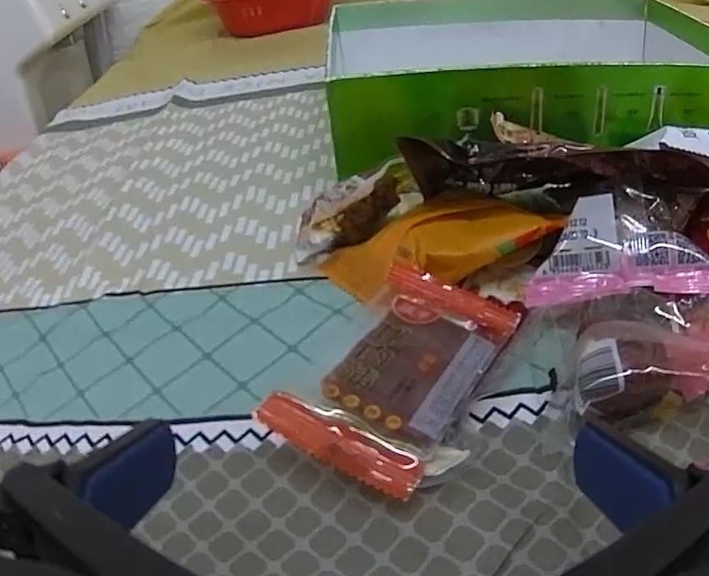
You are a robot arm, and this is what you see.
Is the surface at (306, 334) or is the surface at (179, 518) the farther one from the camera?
surface at (306, 334)
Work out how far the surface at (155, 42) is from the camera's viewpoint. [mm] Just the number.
762
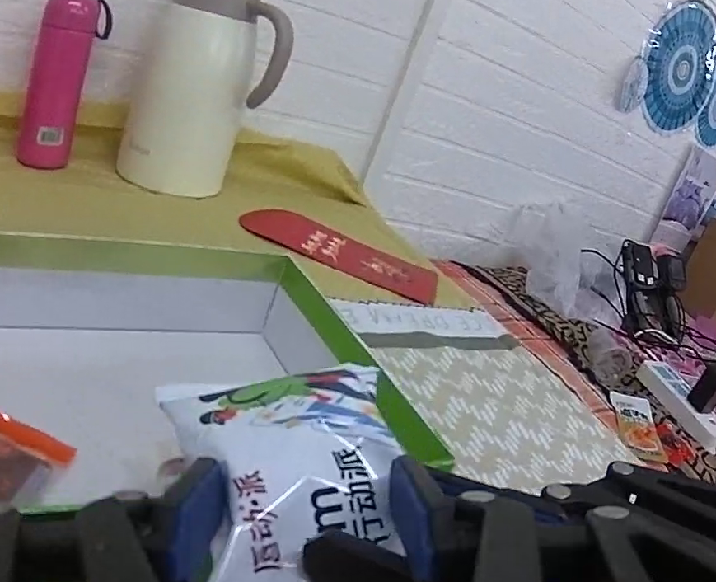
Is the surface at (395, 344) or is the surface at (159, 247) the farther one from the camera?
surface at (395, 344)
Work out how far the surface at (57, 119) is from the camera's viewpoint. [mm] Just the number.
591
